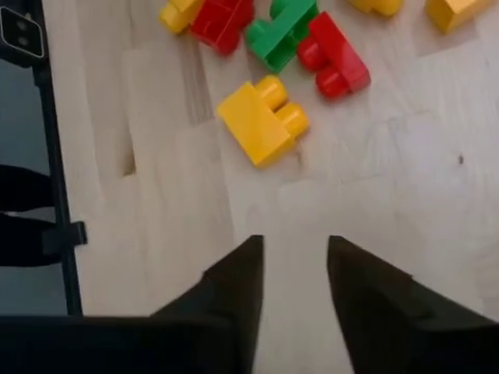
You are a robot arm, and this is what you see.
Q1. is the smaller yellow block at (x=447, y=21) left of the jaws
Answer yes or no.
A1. No.

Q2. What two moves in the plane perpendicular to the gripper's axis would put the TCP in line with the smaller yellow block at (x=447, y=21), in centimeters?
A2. right by 12.9, then up by 8.7

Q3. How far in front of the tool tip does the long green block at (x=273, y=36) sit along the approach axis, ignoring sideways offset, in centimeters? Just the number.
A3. 20.9

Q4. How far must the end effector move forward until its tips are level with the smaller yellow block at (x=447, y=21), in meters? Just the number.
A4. 0.193

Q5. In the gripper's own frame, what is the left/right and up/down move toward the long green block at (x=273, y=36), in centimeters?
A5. left by 0.6, then up by 7.7

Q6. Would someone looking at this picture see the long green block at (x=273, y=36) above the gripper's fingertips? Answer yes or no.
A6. Yes.

